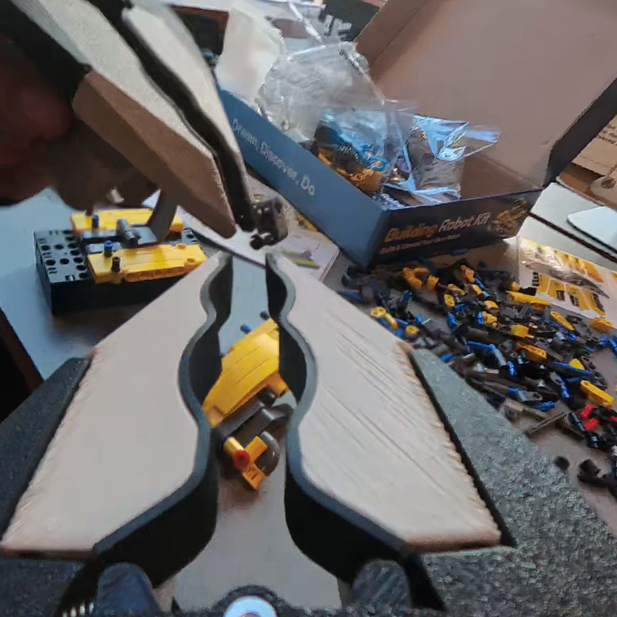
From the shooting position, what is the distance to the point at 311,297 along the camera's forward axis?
11.5cm

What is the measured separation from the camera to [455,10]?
0.659 metres

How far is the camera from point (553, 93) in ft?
1.835

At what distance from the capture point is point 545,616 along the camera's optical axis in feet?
0.196

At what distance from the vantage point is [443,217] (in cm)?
44.1

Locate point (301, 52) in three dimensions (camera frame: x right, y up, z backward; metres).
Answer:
(-0.010, 0.233, -0.451)

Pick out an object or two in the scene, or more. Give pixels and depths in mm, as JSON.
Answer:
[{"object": "open box", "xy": [431, 217], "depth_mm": 429}, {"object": "black-and-yellow assembly", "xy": [111, 262], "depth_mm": 277}]

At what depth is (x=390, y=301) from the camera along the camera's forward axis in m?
0.385

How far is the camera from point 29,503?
0.210ft

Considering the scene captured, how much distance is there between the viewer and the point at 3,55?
6.23 inches

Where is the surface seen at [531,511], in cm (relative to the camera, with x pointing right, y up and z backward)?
(3.0, -2.8, -7.2)
